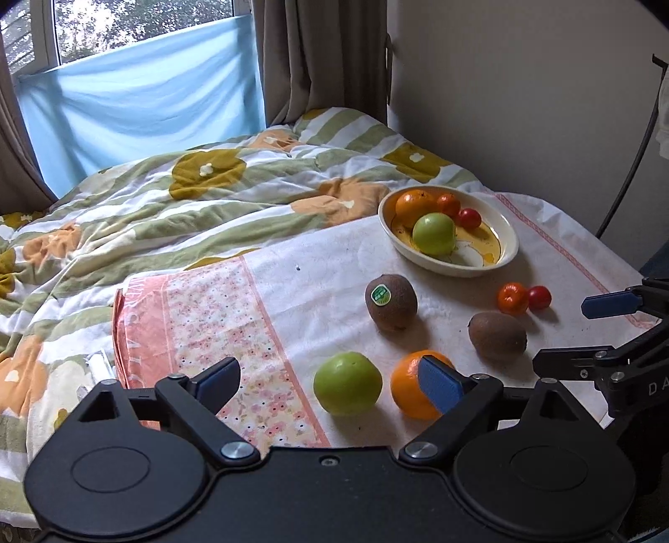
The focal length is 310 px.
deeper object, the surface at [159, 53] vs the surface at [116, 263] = surface at [159, 53]
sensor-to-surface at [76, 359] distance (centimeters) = 47
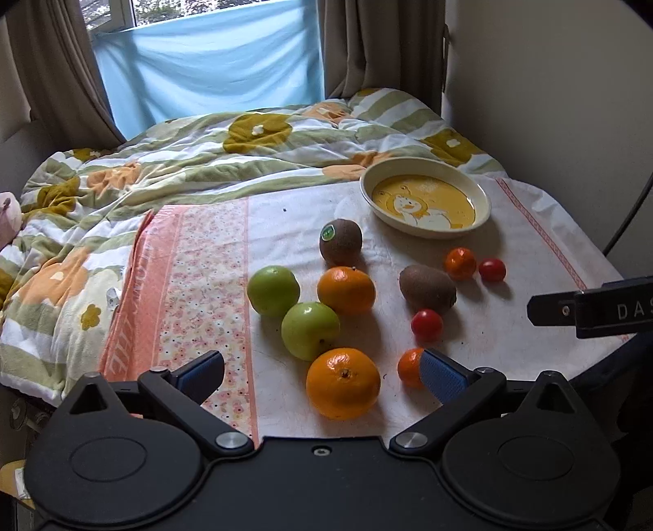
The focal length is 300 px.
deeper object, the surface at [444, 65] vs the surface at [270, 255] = surface at [444, 65]
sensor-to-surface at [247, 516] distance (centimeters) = 4
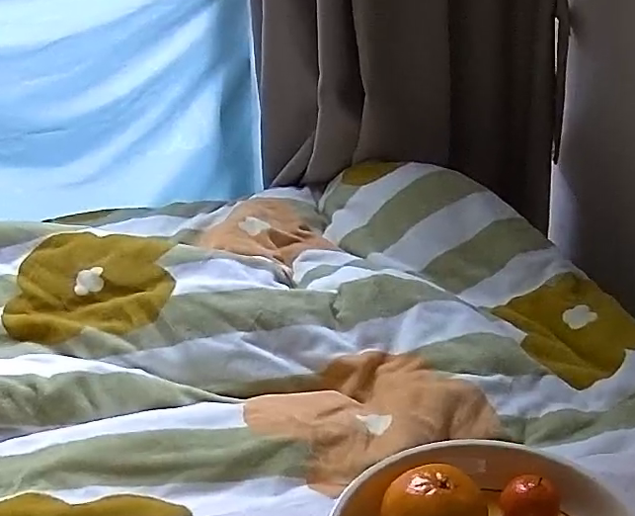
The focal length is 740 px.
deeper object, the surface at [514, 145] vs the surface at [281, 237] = surface at [514, 145]
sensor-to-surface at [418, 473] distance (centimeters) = 39
